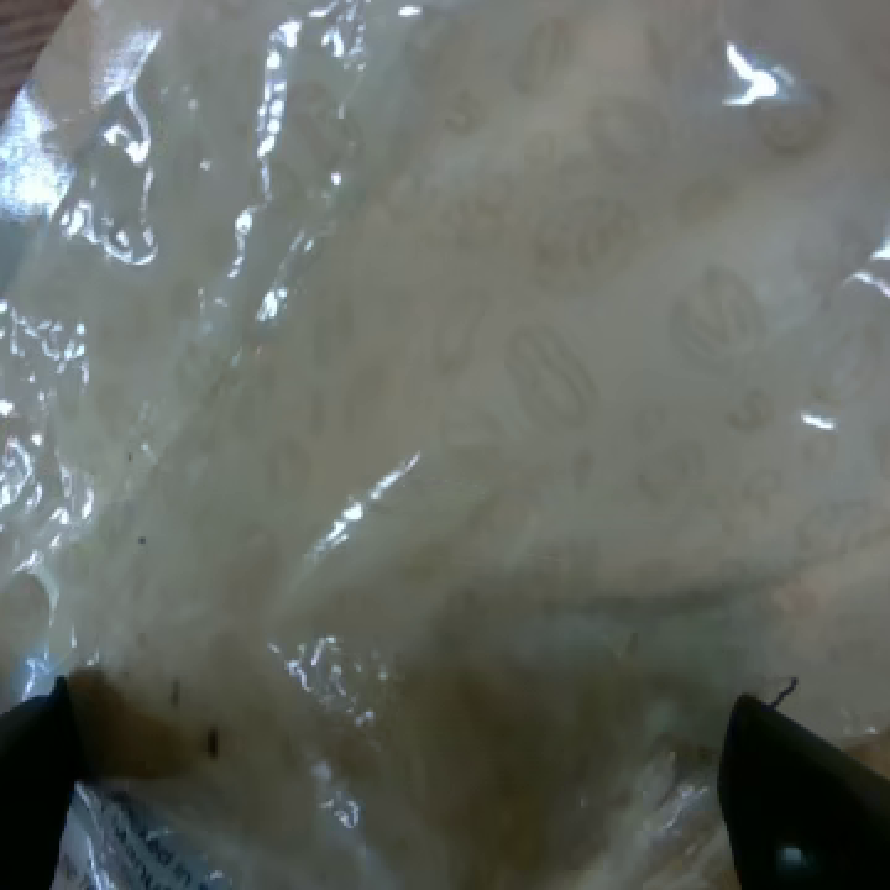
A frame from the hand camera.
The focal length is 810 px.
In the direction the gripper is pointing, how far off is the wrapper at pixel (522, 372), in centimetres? 1.5
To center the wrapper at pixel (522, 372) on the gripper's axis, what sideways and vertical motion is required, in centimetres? 1.4 right and 4.0 up
